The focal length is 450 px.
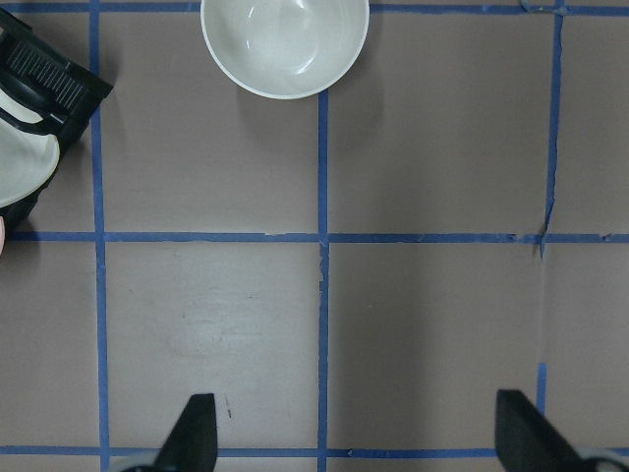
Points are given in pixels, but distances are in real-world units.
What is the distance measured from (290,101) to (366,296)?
222 millimetres

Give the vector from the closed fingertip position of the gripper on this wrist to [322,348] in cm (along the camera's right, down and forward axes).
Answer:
(-0.7, 6.5, 33.5)

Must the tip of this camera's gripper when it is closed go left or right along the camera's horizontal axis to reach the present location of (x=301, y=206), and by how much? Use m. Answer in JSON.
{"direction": "left", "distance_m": 0.031}

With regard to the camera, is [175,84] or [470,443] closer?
[175,84]

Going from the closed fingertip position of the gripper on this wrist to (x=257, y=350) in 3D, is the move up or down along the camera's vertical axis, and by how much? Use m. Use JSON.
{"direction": "down", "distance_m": 0.067}

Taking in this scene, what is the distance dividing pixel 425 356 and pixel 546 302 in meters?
0.144

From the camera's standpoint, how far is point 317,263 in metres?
0.488

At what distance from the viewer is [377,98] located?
47.5 cm

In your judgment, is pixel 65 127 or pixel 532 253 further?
pixel 532 253

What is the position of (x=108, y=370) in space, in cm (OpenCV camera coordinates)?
(-23.0, 14.8, 49.7)

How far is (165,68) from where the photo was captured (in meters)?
0.473

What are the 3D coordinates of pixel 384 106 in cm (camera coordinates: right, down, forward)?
(6.9, -13.4, 47.6)

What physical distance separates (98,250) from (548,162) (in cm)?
48.7

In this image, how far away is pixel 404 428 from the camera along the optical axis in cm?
50.3

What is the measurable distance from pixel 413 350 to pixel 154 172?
0.337m

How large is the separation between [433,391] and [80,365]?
15.31 inches

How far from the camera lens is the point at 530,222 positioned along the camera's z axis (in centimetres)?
48.4

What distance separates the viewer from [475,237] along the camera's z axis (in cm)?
48.5

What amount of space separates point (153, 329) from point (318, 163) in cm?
25.3

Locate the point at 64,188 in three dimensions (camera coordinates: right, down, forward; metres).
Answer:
(-0.270, -0.050, 0.482)

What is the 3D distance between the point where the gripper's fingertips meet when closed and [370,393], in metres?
0.361

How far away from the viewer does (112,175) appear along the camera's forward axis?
48.1 centimetres

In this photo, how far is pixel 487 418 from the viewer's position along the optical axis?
1.647 feet

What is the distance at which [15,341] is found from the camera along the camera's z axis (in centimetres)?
49.4
